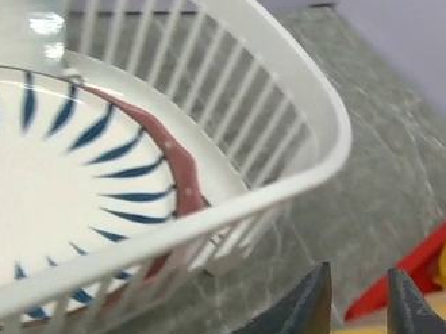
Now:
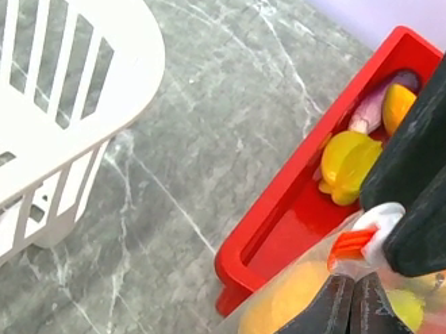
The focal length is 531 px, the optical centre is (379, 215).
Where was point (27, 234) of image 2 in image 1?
[215, 257]
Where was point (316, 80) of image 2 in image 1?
[443, 189]
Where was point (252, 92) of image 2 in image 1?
[388, 188]
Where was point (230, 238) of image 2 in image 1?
[361, 298]
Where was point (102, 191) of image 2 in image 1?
[260, 241]
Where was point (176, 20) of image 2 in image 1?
hidden
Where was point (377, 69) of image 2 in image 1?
out of view
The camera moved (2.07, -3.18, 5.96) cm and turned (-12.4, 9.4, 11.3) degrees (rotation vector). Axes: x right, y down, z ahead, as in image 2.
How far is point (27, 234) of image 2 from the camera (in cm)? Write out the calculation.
Match in image 1: (215, 257)
Lens distortion: too large to triangulate
Depth by eye ≈ 29.6 cm
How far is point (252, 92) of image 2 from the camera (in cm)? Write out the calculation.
Match in image 1: (388, 188)
Lens distortion: small
With the camera's turn undone = (388, 188) rotated by (12.4, -9.4, -11.3) degrees = (282, 77)
Disparity in x = 282 - 252 = 30 px
Pixels from centre = 282 - 379 = -97 px
Depth = (focal length × move right - pixels from centre × move ahead) / disparity = (531 × 2.07 - (-97) × 5.96) / 30 = (1099.17 - (-578.12)) / 30 = 1677.29 / 30 = 55.9 cm
